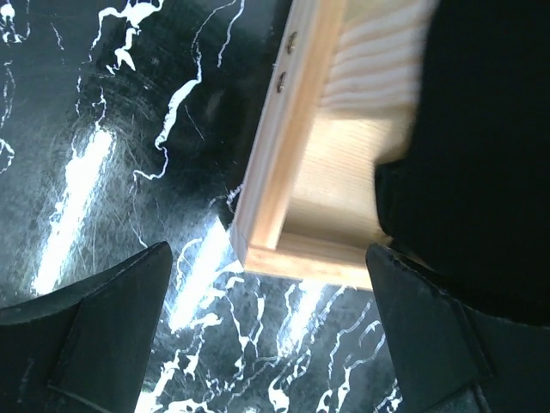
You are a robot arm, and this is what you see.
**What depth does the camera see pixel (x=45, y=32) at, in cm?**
about 18.4 centimeters

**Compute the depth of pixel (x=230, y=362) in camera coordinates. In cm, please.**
about 26.5 centimeters

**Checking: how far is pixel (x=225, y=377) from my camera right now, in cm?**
about 26.7 centimeters

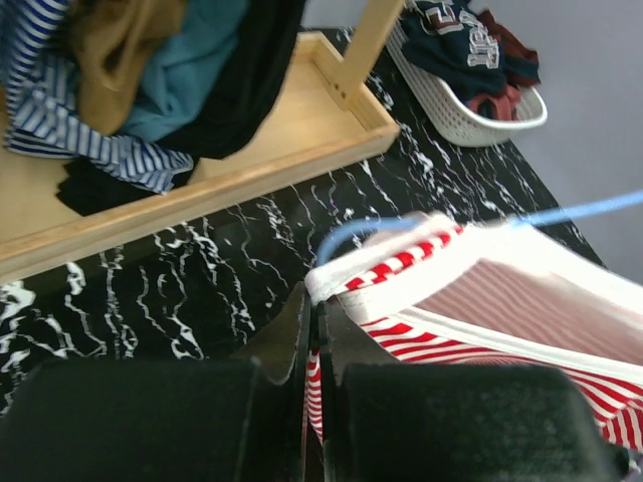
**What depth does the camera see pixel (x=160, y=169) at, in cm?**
about 42.9 centimeters

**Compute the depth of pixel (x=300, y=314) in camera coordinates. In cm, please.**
about 11.0 centimeters

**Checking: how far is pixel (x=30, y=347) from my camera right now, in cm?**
about 36.8 centimeters

